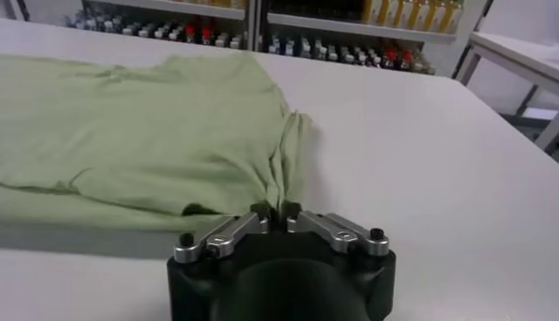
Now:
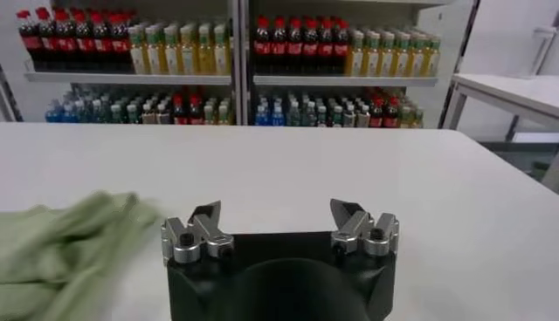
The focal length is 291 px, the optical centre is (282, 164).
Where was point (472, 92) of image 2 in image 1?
[487, 53]
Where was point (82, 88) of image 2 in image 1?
[93, 8]
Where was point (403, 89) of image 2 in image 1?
[419, 45]
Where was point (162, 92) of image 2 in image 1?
[174, 22]
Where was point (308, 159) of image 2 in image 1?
[306, 84]
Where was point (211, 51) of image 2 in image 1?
out of view
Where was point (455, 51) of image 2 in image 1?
[478, 10]
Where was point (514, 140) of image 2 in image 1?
[525, 114]
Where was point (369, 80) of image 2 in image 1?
[385, 31]
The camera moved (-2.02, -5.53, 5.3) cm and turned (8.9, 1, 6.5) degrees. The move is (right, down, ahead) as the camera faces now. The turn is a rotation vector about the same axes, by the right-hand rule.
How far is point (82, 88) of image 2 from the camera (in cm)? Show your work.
Same point in image 1: (93, 8)
Lens distortion: small
Corrected for the turn = (93, 8) rotated by (-8.9, -1, -6.5) degrees = (84, 82)
Disparity in y = 82 - 88 = -6 px, too small to triangulate
Depth ≈ 156.1 cm
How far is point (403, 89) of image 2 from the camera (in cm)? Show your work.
Same point in image 1: (419, 45)
Lens distortion: small
Corrected for the turn = (419, 45) rotated by (-8.9, -1, -6.5) degrees = (395, 82)
Disparity in x = 395 - 403 = -8 px, too small to triangulate
Depth ≈ 172.3 cm
